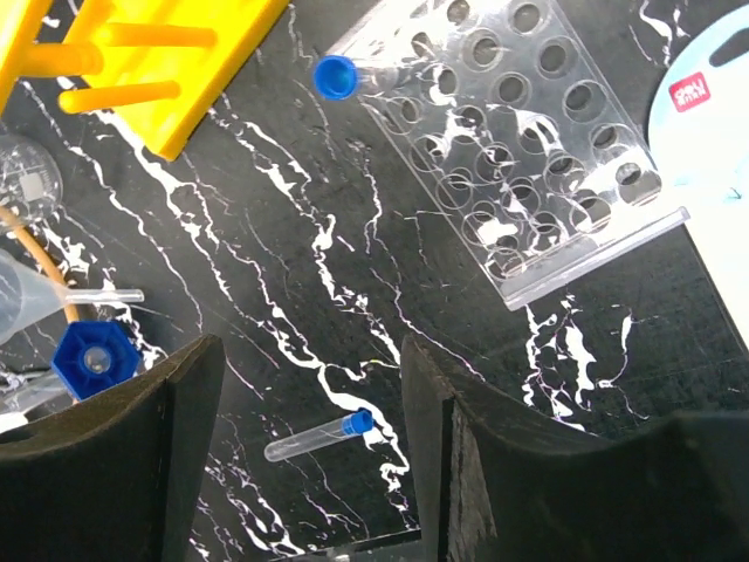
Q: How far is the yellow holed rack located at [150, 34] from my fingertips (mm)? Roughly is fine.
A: 136 millimeters
